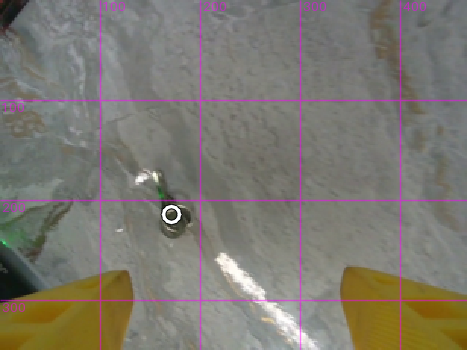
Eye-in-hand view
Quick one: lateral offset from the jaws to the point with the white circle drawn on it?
Left by 31 mm
